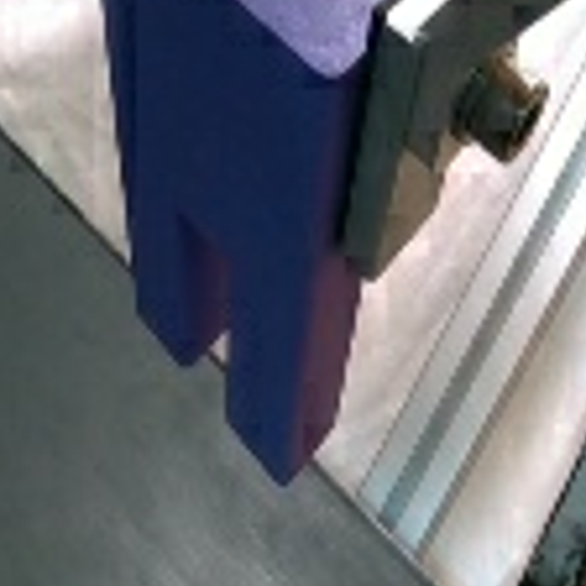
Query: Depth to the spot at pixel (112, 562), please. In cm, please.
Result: 35.3 centimeters
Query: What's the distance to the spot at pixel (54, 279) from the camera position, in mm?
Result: 434 millimeters
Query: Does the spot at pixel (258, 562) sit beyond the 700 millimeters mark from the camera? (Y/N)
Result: N
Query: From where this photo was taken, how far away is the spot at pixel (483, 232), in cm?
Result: 48.2 centimeters
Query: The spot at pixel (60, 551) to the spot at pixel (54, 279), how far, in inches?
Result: 4.9 inches
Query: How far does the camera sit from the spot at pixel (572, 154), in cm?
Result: 44.3 centimeters
